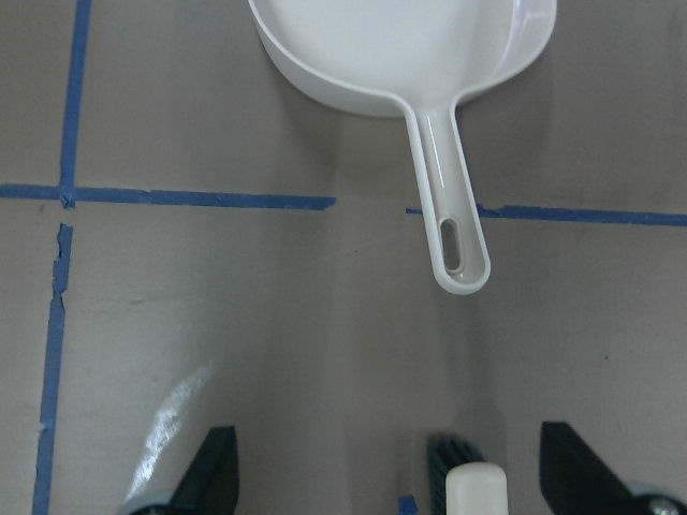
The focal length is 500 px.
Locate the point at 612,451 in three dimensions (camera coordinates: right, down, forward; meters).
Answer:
(0.197, 0.142, 0.368)

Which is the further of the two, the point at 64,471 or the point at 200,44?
the point at 200,44

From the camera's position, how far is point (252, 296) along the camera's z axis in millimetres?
349

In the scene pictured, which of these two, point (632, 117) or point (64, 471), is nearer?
point (64, 471)

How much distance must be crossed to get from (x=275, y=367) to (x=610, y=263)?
0.265 m

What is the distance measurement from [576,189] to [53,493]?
0.428 meters

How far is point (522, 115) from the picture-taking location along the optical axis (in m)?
0.385

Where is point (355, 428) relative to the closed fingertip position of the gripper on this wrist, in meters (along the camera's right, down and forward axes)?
(-0.006, 0.061, 0.188)

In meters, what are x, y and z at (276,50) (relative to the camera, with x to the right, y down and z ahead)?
(-0.044, -0.133, 0.316)

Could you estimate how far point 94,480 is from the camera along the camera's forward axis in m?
0.327

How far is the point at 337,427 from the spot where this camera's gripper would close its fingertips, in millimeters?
197

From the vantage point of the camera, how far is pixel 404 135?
37.3cm

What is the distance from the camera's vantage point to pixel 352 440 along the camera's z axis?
1.140 feet

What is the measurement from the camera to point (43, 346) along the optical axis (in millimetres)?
331

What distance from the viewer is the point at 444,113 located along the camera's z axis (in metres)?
0.304

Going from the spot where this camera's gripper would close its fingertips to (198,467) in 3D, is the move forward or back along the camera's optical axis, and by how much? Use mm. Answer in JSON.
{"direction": "back", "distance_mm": 38}

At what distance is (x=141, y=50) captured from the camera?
0.356m

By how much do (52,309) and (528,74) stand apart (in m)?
0.388

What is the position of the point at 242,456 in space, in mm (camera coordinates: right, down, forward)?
(-71, 134, 338)

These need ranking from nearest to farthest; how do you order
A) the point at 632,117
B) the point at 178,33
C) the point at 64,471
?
the point at 64,471
the point at 178,33
the point at 632,117

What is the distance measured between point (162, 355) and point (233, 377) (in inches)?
1.97

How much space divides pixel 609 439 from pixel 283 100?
34.7 cm

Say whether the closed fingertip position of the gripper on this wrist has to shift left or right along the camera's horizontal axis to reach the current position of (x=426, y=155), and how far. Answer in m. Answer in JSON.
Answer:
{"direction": "right", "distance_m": 0.036}

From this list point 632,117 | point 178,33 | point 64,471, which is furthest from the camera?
point 632,117

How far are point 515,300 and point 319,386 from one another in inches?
6.21

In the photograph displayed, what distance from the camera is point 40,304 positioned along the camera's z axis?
13.11 inches

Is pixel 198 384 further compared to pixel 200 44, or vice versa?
pixel 200 44
